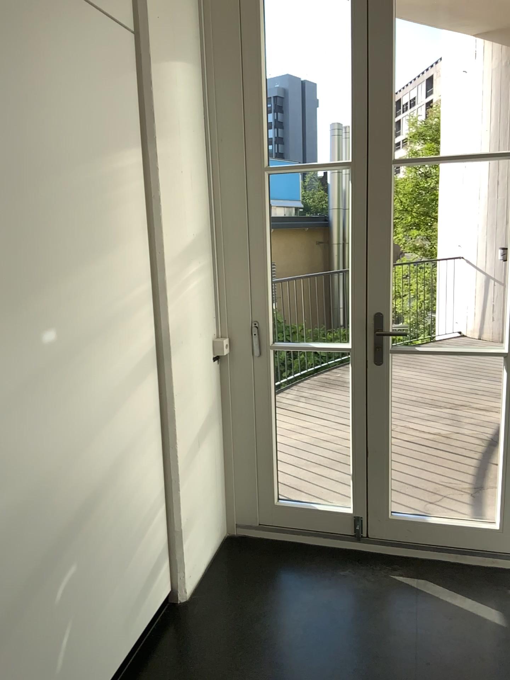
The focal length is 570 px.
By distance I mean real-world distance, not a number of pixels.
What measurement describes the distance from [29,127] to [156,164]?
66 cm

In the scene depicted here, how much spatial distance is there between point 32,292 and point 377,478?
1772 millimetres

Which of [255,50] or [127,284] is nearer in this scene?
[127,284]

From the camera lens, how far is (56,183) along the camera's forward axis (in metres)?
1.50

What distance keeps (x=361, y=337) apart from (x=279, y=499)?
35.7 inches

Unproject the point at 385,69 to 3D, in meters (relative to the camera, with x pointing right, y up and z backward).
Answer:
(0.51, 1.07, -2.25)

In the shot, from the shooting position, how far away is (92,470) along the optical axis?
1.71 metres

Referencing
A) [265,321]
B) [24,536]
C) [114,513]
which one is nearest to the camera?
[24,536]

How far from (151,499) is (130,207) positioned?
1.07 meters

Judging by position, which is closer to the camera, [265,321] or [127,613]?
[127,613]

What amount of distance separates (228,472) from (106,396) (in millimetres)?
1130

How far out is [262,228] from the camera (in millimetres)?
2537

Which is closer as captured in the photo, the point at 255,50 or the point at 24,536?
the point at 24,536

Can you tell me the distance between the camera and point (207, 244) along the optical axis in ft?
8.23

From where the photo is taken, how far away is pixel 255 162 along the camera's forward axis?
247 cm

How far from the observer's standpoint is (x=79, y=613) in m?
1.65

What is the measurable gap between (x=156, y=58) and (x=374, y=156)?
928mm

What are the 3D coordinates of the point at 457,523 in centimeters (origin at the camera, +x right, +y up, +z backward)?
(90, -83, -253)

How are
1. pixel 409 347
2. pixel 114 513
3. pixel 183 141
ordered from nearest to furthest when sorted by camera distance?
pixel 114 513 → pixel 183 141 → pixel 409 347

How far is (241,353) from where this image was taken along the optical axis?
8.65 ft

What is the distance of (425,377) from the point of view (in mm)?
2420

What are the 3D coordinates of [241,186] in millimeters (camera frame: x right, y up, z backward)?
(-63, 667, -2484)

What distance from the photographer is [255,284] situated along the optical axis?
8.44ft
